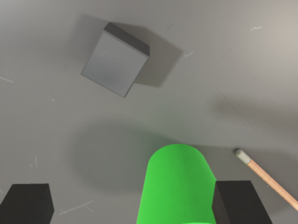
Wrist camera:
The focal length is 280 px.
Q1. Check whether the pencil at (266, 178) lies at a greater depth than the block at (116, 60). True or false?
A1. True

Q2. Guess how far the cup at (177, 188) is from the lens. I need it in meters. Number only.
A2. 0.186

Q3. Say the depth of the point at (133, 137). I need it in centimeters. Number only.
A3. 24.6

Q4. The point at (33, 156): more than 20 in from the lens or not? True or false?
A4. False

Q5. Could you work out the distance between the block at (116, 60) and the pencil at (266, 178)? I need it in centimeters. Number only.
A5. 18.1

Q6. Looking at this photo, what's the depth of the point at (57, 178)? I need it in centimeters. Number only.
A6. 26.6

